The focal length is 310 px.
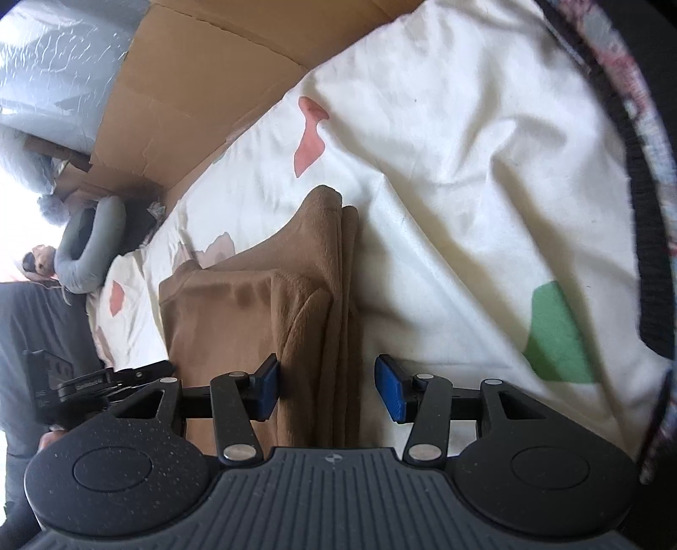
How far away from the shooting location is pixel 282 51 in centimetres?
26.9

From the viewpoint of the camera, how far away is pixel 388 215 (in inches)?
6.19

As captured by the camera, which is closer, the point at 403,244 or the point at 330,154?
the point at 403,244

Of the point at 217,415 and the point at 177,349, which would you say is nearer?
the point at 217,415

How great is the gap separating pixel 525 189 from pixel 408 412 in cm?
10.9

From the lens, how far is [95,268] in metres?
0.546

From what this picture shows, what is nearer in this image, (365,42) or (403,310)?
(403,310)

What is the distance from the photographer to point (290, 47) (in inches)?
10.37

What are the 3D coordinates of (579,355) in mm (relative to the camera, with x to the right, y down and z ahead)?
(94, 27, 91)

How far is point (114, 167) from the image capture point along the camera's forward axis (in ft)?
1.666

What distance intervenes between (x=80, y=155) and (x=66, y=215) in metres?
0.235

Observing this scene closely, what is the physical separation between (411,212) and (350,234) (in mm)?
35

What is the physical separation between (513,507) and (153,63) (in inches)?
18.14

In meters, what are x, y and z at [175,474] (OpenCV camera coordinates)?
(-0.029, 0.035, 0.045)

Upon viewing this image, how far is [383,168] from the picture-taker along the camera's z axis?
7.31 inches

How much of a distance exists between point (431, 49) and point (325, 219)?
0.148 meters

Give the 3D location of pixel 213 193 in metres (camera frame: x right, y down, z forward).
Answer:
(-0.149, -0.114, 0.361)

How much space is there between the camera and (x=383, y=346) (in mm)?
159

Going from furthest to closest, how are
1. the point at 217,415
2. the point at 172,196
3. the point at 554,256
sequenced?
the point at 172,196 > the point at 554,256 > the point at 217,415

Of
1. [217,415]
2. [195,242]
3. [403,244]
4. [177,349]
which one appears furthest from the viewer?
[195,242]

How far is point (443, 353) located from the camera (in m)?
0.136

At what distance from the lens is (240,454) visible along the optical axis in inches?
2.13

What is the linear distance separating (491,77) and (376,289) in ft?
0.462
